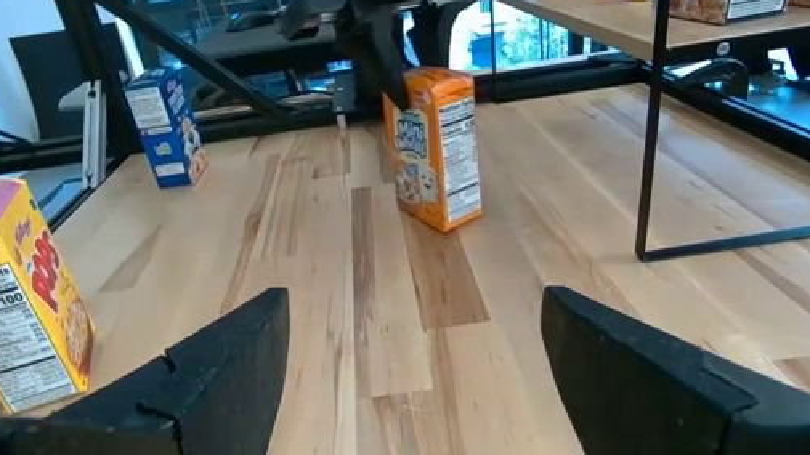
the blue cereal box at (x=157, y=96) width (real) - 2.4 inches
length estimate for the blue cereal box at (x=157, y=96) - 5.1 inches
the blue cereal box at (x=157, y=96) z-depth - 21.8 inches
